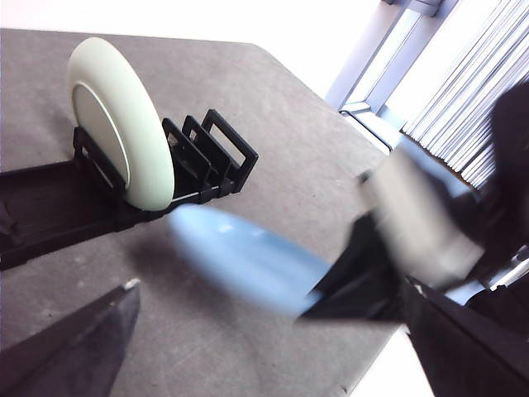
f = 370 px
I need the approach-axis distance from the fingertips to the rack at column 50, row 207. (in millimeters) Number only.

304

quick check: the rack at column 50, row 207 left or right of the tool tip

left

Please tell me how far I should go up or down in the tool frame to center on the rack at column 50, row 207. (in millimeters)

down: 93

